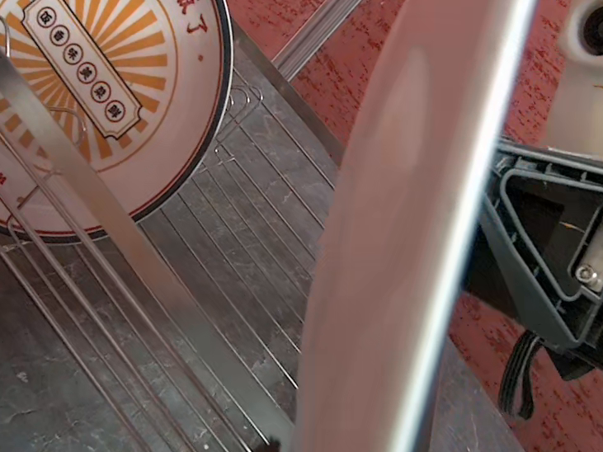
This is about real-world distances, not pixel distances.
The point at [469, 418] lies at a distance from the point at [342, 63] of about 54.4 cm.
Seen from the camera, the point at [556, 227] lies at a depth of 20.5 cm.
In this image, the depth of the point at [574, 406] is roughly 73.9 cm.
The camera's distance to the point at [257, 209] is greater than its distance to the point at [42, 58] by 27.1 cm.
